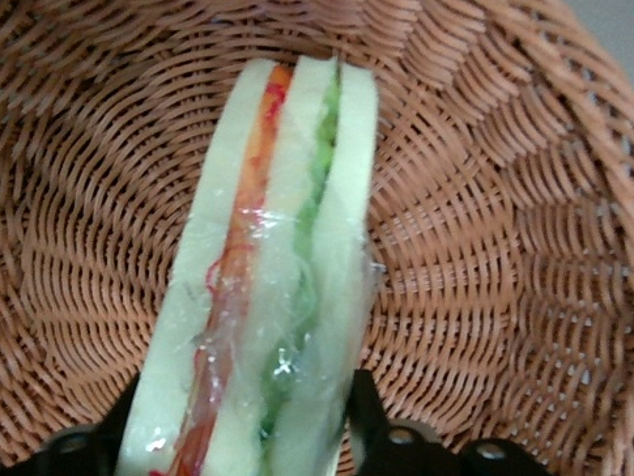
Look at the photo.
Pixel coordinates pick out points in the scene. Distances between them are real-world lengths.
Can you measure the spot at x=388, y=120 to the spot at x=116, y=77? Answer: 10.7 cm
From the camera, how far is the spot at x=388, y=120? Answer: 18.7 cm
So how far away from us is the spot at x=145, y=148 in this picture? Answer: 20.3 cm
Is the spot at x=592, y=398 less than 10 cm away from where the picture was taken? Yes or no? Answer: no
